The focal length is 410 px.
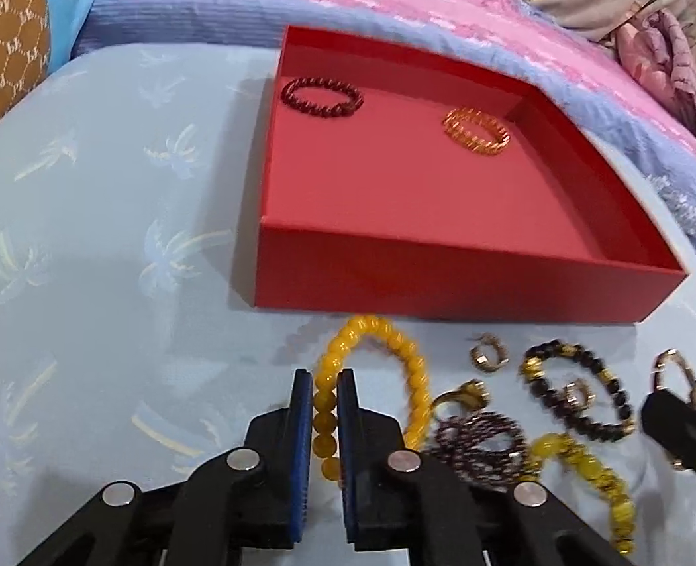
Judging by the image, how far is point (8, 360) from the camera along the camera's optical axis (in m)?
0.12

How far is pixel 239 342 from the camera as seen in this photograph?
0.15 m

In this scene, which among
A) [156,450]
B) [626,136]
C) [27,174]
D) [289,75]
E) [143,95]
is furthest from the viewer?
[626,136]

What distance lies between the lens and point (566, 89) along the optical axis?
439 millimetres

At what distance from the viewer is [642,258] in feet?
0.70

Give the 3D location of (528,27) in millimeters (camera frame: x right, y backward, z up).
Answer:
(416, -719, 566)

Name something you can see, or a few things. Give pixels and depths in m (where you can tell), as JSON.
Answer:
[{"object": "red tray", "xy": [443, 282], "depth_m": 0.158}, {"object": "yellow bead bracelet", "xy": [406, 358]}]

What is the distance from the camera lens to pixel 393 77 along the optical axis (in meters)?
0.32

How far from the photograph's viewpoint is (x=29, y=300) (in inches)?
5.42

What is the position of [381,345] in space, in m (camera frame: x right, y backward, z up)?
(0.014, -0.168, -0.026)

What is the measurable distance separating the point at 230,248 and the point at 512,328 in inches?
5.59

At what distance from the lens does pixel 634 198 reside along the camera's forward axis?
0.728ft

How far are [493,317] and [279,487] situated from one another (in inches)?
5.57

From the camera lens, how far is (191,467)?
0.12 m

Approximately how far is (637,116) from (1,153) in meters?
0.79

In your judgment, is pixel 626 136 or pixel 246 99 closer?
pixel 246 99

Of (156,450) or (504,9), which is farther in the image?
(504,9)

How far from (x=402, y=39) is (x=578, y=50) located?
726 mm
